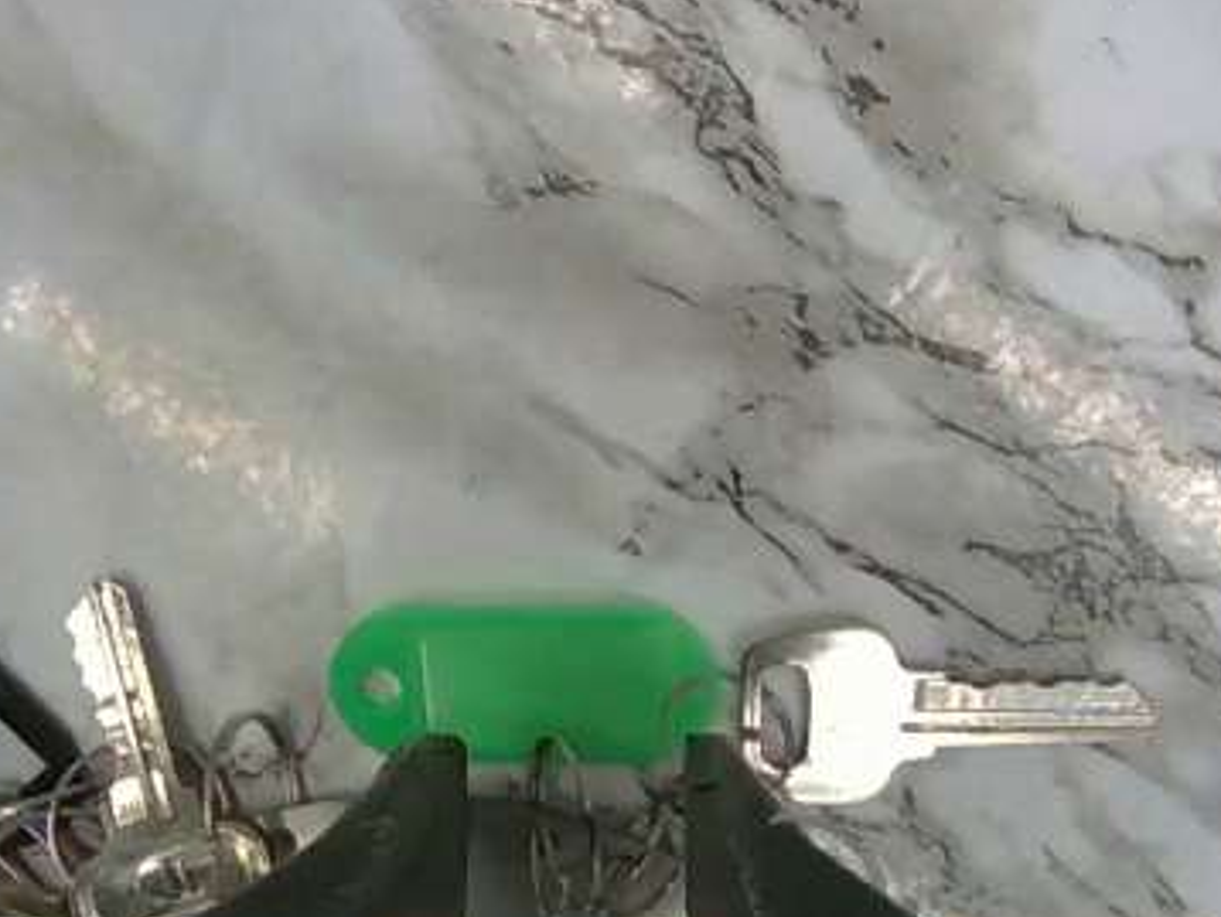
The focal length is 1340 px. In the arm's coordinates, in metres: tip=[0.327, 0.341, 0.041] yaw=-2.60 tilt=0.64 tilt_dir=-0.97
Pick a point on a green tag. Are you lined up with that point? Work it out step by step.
Green tag: at (612, 676)
Going straight down, the gripper lands at: (586, 705)
Offset right in the picture ≈ 0.003 m
Offset up in the picture ≈ 0.004 m
Picture right, in the arm's axes = (cos(yaw), sin(yaw)) = (cos(-2.60), sin(-2.60)) = (-0.857, -0.516)
Picture up, in the arm's axes = (-sin(yaw), cos(yaw)) = (0.516, -0.857)
Move = offset right × picture right + offset up × picture up = 0.003 × (-0.857, -0.516) + 0.004 × (0.516, -0.857) = (-0.001, -0.005) m
Goal = tip + move = (0.327, 0.341) + (-0.001, -0.005) = (0.326, 0.336) m
Length of the move = √((-0.001)² + (-0.005)²) = 0.005 m
Lined up (within 0.02 m)? 0.005 < 0.02, so yes
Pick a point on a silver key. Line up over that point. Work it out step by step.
Silver key: at (878, 717)
Going straight down, the gripper lands at: (586, 705)
Offset right in the picture ≈ 0.038 m
Offset up in the picture ≈ -0.003 m
Picture right, in the arm's axes = (cos(yaw), sin(yaw)) = (cos(-2.60), sin(-2.60)) = (-0.857, -0.516)
Picture up, in the arm's axes = (-sin(yaw), cos(yaw)) = (0.516, -0.857)
Move = offset right × picture right + offset up × picture up = 0.038 × (-0.857, -0.516) + (-0.003) × (0.516, -0.857) = (-0.034, -0.017) m
Goal = tip + move = (0.327, 0.341) + (-0.034, -0.017) = (0.293, 0.324) m
Length of the move = √((-0.034)² + (-0.017)²) = 0.038 m
Lined up before moving (within 0.02 m)? 0.038 ≥ 0.02, so no
